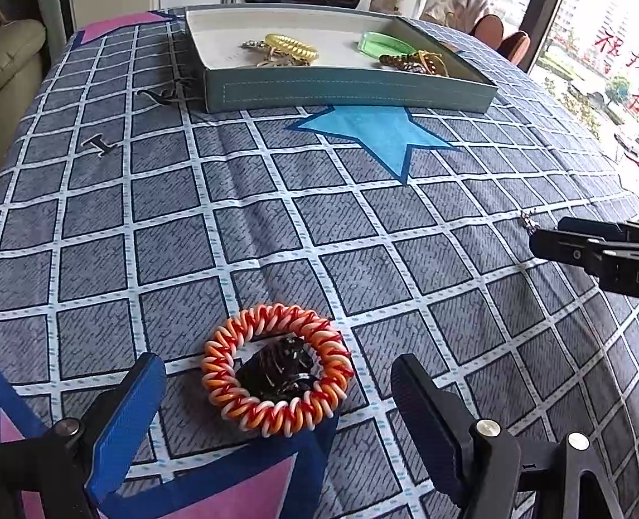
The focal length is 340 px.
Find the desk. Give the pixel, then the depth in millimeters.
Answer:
(218, 230), 164 millimeters

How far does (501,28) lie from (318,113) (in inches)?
40.87

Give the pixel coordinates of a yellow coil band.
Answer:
[292, 47]

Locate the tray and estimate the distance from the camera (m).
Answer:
(347, 93), 0.248 m

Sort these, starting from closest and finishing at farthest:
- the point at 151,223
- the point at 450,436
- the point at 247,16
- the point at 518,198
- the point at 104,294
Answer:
the point at 450,436, the point at 104,294, the point at 151,223, the point at 518,198, the point at 247,16

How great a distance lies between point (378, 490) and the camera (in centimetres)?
10.9

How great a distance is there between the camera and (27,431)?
0.09 meters

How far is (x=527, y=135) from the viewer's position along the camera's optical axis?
320 mm

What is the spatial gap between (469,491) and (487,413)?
0.09 meters

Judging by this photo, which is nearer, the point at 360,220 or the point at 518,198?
the point at 360,220

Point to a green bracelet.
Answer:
(386, 46)

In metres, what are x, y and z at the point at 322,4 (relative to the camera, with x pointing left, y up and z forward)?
(-0.045, 1.028, 1.116)

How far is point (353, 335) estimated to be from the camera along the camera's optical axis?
14.5 centimetres

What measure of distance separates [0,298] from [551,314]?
30.9 cm

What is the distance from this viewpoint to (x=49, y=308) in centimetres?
12.3

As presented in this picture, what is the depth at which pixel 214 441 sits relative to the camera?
11.1 centimetres

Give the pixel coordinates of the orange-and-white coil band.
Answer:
(278, 369)

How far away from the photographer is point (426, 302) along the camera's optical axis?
0.535 ft

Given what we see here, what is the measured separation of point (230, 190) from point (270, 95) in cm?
9.4

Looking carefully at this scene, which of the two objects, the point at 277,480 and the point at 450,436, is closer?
the point at 450,436

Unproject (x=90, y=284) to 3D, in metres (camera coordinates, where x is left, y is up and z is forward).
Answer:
(0.107, -0.012, 0.135)

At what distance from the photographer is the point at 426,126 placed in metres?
0.27
